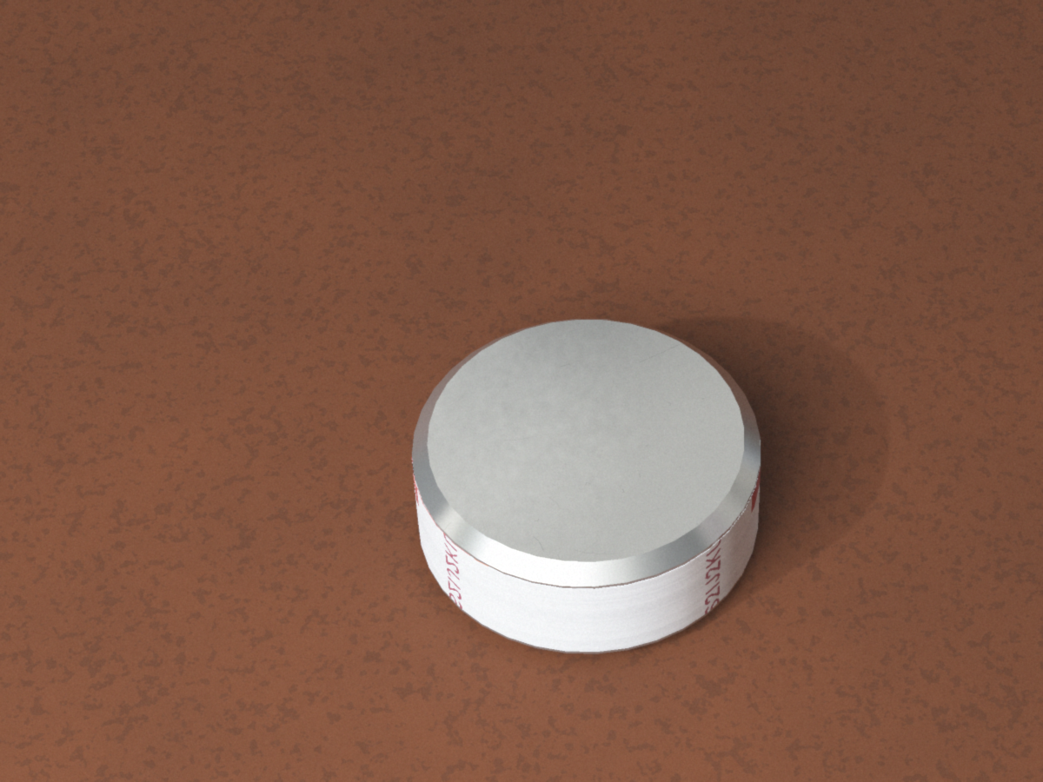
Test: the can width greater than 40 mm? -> Yep
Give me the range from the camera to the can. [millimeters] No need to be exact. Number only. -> 663
